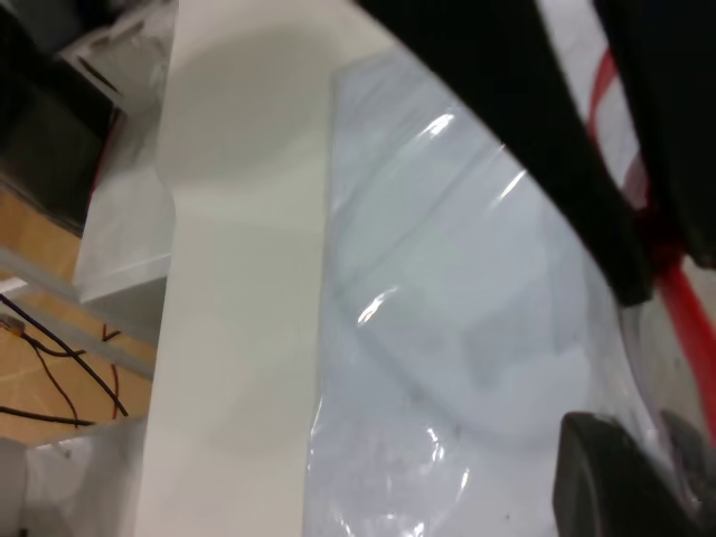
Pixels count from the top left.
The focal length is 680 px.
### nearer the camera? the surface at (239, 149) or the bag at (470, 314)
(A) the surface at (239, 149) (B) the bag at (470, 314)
(B) the bag at (470, 314)

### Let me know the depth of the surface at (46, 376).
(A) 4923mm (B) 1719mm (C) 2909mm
(B) 1719mm

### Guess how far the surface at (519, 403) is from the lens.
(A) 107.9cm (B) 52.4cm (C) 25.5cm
(C) 25.5cm

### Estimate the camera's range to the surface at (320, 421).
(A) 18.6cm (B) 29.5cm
(B) 29.5cm

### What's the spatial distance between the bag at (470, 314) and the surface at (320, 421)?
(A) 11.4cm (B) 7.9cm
(B) 7.9cm

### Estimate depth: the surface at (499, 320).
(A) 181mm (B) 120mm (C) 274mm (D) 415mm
(C) 274mm

